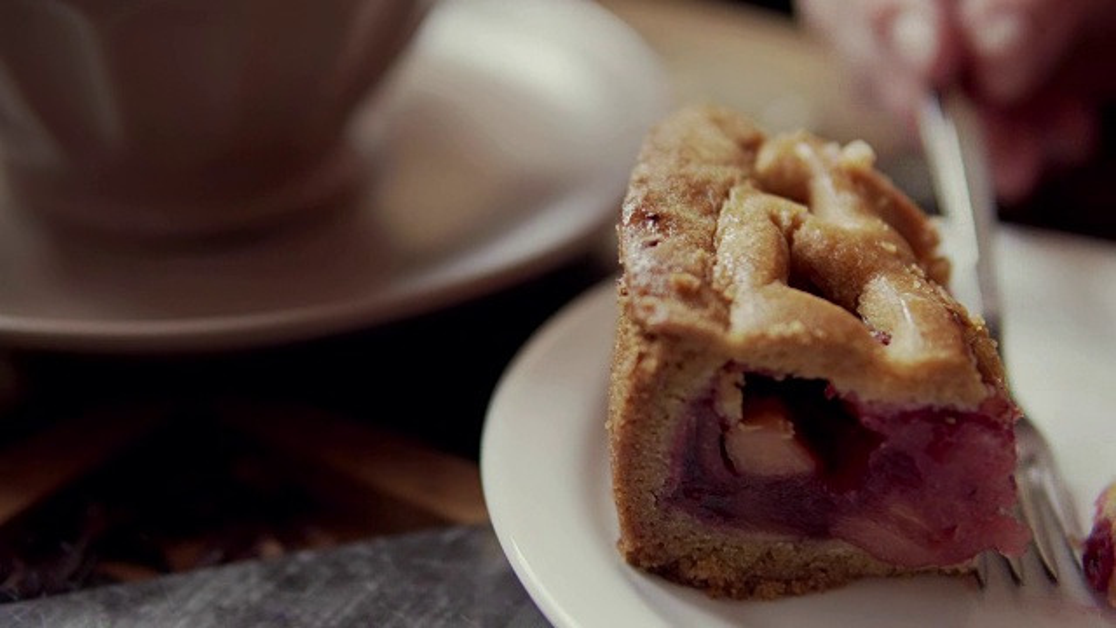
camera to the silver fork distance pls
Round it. 16 in
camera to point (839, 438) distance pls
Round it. 13 in
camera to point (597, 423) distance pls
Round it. 15 in
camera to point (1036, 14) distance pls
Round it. 20 in
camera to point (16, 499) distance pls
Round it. 14 in
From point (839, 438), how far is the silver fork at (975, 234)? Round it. 4 in
